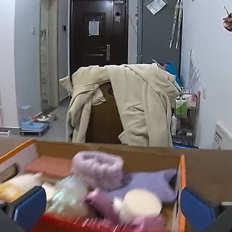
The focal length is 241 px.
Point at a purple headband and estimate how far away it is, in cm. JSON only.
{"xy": [97, 163], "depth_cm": 42.5}
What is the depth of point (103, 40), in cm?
446.8
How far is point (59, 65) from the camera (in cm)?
431.0
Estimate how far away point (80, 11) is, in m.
4.308
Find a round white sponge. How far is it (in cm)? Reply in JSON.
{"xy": [142, 204], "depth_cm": 35.1}
